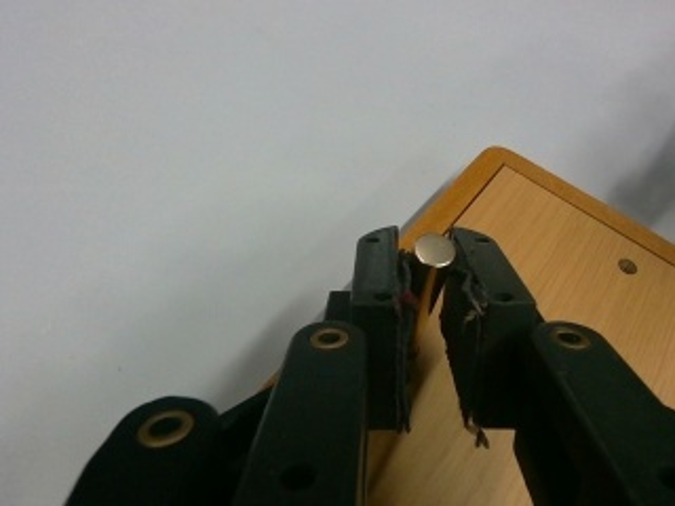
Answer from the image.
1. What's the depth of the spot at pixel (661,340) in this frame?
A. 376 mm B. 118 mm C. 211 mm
B
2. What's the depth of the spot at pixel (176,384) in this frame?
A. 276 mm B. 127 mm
B
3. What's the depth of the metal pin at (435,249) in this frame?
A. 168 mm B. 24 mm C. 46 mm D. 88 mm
D
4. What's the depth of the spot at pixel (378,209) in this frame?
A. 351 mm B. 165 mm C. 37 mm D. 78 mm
B
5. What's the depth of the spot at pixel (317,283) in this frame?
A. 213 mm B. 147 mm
B
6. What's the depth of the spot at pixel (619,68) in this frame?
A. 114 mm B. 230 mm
B
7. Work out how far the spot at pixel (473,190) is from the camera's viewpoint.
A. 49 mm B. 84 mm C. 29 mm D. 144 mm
D
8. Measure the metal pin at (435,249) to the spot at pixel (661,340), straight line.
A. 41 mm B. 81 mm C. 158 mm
B
